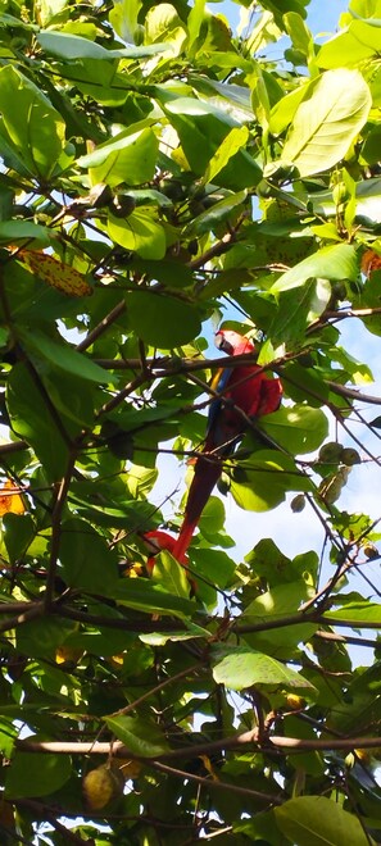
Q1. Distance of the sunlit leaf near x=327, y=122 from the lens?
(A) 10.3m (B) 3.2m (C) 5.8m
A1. B

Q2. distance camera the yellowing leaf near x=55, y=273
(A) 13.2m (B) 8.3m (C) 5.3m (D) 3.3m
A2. D

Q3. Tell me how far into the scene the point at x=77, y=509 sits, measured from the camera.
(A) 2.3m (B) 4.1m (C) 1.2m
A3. B

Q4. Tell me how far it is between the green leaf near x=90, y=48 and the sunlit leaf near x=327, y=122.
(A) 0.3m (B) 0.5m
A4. B

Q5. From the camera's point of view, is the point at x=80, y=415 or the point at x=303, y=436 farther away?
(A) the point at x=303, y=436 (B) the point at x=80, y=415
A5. A

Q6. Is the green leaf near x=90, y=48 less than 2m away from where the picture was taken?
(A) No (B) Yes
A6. A

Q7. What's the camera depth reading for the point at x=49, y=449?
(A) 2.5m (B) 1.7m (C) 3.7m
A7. C

